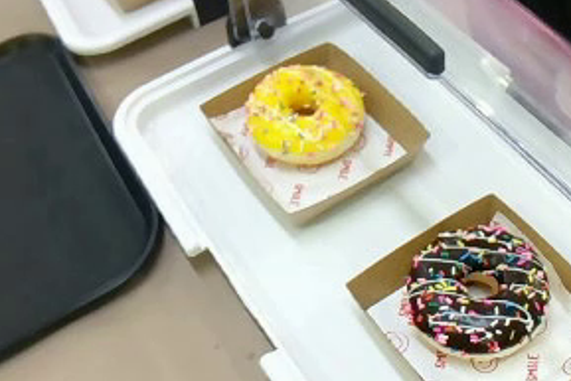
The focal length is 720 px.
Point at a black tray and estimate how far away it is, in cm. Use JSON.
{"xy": [0, 212], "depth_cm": 54.6}
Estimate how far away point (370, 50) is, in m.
0.617
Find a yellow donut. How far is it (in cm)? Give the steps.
Location: (305, 109)
Edge pixels: (247, 115), (364, 115)
Span in the image = 364 − 247 = 117 px
Actual span ≈ 8.9 cm
Depth = focal length × actual span ÷ span in the image = 720 × 8.9 ÷ 117 = 54.8 cm
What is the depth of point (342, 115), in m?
0.538
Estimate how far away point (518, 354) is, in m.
0.436
